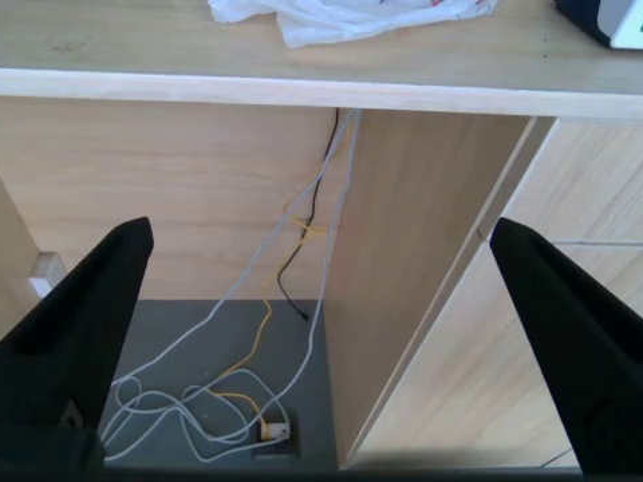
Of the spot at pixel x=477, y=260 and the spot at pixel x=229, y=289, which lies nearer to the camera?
the spot at pixel x=477, y=260
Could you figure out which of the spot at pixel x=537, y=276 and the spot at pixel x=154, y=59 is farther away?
the spot at pixel x=154, y=59
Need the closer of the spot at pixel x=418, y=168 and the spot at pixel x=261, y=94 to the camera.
the spot at pixel x=261, y=94
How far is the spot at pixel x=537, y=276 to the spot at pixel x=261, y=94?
20.6 centimeters
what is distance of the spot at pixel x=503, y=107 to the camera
29.2 centimeters
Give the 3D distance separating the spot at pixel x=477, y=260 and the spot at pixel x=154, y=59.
32.1 centimeters
